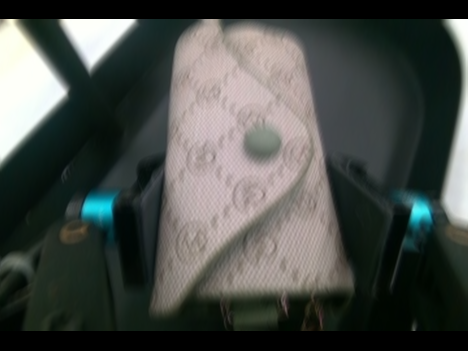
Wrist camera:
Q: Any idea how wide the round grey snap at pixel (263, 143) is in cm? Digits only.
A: 1.0
